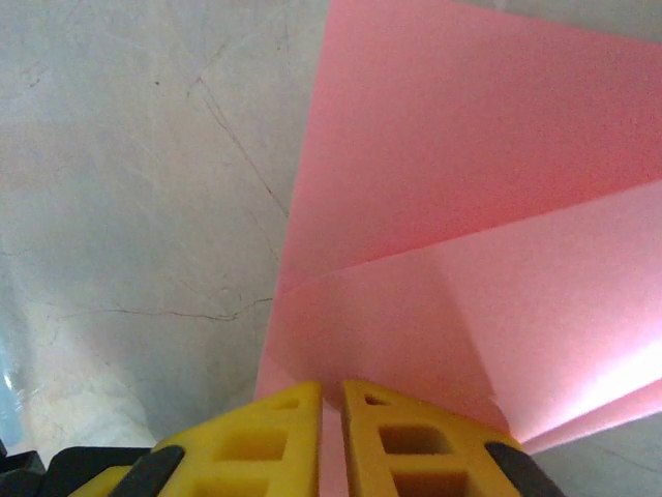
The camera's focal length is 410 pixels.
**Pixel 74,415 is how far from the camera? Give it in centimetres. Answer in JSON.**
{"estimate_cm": 21.4}

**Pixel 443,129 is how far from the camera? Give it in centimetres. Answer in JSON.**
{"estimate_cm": 6.2}

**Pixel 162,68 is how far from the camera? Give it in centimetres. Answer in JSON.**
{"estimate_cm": 9.5}

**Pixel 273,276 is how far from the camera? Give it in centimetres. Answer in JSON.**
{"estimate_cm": 9.5}

